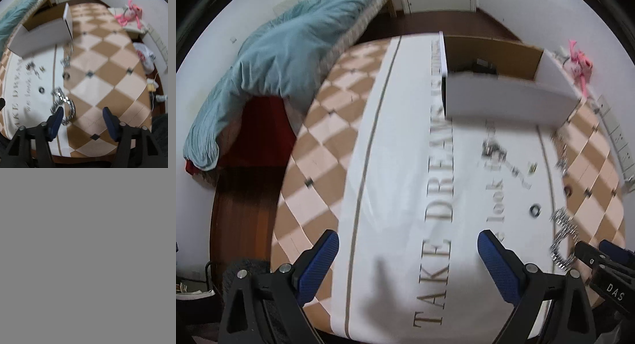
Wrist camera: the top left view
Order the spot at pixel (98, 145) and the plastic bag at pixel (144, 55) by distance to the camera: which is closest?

The spot at pixel (98, 145).

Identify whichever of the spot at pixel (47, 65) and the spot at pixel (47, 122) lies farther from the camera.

The spot at pixel (47, 65).

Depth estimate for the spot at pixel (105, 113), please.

9.8 cm.

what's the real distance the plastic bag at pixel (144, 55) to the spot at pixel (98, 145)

59.8 cm.

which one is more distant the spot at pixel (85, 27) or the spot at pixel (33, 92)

The spot at pixel (85, 27).

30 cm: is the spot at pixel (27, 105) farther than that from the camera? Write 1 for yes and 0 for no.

0

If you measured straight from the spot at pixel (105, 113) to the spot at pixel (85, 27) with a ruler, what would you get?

22.9 cm.

